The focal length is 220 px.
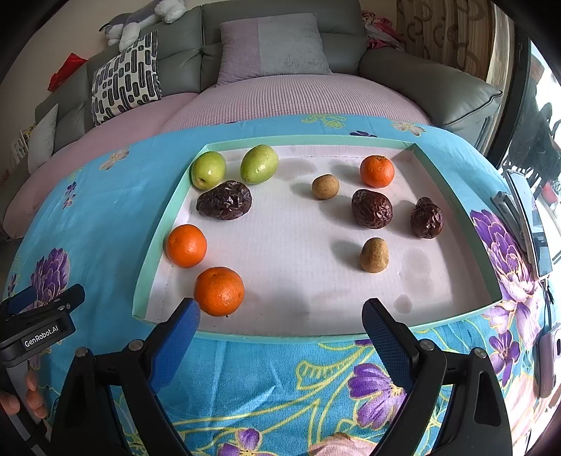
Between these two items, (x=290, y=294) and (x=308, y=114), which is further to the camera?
(x=308, y=114)

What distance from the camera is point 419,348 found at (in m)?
0.061

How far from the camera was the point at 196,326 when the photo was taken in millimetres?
100

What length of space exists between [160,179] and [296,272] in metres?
0.235

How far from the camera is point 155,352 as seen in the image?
61 millimetres

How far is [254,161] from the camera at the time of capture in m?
0.208

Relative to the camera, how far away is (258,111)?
0.397 metres

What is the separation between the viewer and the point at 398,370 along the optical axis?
63 mm

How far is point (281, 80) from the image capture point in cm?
51.1

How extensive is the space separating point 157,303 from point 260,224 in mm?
115

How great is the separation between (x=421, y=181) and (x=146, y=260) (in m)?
0.309

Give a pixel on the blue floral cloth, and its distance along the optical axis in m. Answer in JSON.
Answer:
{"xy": [105, 218], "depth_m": 0.229}

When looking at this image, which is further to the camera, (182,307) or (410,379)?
(182,307)

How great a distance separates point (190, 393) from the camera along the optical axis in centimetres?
11.2

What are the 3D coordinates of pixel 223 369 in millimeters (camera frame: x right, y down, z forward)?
(-38, 87, 124)

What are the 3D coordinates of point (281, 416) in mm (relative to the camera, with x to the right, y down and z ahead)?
(1, 111, 103)

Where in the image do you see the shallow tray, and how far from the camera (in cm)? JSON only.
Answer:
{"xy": [274, 339], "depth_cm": 11.1}

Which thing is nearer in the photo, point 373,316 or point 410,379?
point 410,379

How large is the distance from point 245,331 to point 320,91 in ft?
1.778
